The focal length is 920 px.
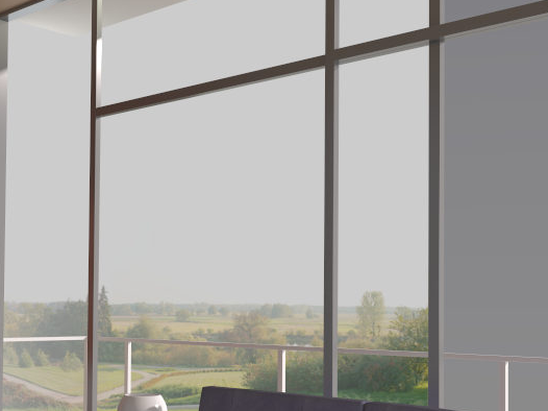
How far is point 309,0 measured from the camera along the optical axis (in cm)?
2409

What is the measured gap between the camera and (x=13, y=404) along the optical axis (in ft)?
71.3

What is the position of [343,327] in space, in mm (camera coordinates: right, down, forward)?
(1746, 3065, 23329)

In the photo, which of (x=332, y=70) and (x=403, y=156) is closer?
(x=332, y=70)

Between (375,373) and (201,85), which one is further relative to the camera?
(375,373)

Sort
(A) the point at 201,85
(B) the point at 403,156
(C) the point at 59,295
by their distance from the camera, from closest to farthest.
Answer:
1. (A) the point at 201,85
2. (C) the point at 59,295
3. (B) the point at 403,156

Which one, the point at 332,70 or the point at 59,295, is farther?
the point at 59,295

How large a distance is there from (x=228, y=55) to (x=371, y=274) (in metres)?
6.59

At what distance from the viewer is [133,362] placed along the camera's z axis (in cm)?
2235

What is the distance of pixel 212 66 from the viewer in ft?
77.0

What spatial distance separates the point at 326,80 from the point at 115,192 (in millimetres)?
19048

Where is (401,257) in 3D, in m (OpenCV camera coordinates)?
(3.23, 1.32, 23.78)

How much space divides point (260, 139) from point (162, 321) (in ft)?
17.1

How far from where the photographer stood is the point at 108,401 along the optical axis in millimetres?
22134

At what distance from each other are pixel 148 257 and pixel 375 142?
6.48 metres

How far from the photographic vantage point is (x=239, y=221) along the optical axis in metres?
23.2

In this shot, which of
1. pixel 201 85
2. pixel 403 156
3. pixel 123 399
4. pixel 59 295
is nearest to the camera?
pixel 123 399

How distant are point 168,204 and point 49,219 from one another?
2.94 meters

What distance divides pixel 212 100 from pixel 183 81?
841mm

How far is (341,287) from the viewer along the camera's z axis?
23.4 m

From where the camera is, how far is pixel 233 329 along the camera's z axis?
22.9 meters

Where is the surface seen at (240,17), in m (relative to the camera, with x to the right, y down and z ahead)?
(-0.87, -4.71, 23.72)

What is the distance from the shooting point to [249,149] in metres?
23.4
